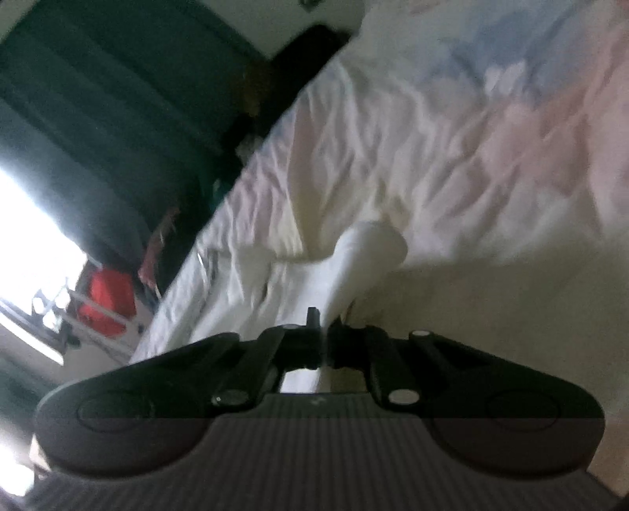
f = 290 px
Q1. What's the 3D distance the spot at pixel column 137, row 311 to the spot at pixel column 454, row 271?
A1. 1.53 m

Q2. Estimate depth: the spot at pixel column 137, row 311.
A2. Close to 1.27 m.

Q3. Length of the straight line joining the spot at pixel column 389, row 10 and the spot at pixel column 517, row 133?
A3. Just about 0.67 m.

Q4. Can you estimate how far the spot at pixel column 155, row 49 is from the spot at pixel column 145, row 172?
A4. roughly 0.80 m

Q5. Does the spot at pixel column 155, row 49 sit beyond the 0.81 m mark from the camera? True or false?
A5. true

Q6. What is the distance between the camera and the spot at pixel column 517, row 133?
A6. 0.21 m, roughly.

